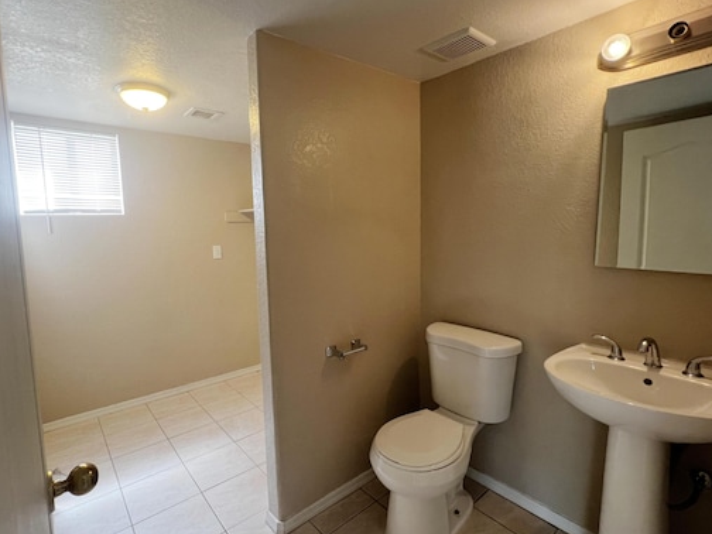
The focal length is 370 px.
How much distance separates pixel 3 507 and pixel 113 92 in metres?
2.23

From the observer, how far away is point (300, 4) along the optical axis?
1300 millimetres

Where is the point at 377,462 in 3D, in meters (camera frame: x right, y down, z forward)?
(0.08, 0.81, 1.53)

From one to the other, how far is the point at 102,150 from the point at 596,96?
3.02m

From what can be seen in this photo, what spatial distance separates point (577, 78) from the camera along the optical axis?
1520mm

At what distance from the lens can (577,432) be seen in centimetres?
164

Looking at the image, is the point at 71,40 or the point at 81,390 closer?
the point at 71,40

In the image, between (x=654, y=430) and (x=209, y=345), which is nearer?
(x=654, y=430)

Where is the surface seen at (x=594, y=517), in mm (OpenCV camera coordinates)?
(1009, 1071, 1623)

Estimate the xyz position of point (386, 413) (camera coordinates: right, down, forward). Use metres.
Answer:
(0.16, 0.82, 2.07)

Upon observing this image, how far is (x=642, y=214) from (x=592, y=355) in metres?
0.56

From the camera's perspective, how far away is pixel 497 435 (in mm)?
1915

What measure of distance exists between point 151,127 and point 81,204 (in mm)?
754

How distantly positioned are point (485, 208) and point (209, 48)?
1457 millimetres

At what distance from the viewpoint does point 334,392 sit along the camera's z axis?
1.82 m

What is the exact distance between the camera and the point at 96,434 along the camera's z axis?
2421mm

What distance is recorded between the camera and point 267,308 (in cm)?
155

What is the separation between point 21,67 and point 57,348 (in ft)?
5.90

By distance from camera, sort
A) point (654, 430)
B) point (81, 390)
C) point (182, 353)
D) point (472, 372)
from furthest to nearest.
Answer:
point (182, 353) → point (81, 390) → point (472, 372) → point (654, 430)

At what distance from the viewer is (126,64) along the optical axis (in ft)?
5.44

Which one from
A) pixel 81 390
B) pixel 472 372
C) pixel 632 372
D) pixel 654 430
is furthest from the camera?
pixel 81 390

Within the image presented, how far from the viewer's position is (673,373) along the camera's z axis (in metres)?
1.29

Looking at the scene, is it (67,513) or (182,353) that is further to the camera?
(182,353)
